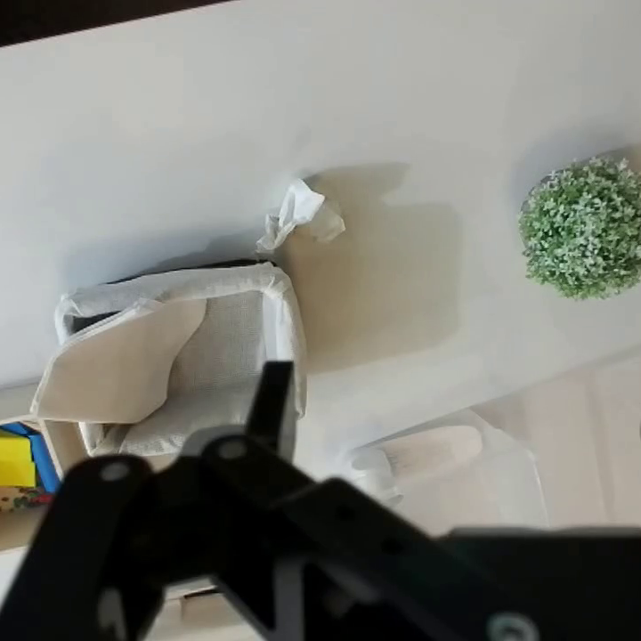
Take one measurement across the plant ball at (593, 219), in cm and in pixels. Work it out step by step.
Real size ≈ 11.6 cm
Opposite edges: (581, 160), (609, 297)
Size in pixels = sqrt((609 - 581)^2 + (297 - 160)^2) = 140 px
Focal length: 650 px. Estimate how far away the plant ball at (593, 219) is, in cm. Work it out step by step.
Depth = focal length * real size / size in pixels = 650 * 11.6 / 140 = 53.9 cm
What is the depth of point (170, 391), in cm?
59.9
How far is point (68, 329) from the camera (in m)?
0.494
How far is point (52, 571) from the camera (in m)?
0.088
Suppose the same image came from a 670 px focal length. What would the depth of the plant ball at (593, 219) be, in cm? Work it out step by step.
Depth = focal length * real size / size in pixels = 670 * 11.6 / 140 = 55.5 cm
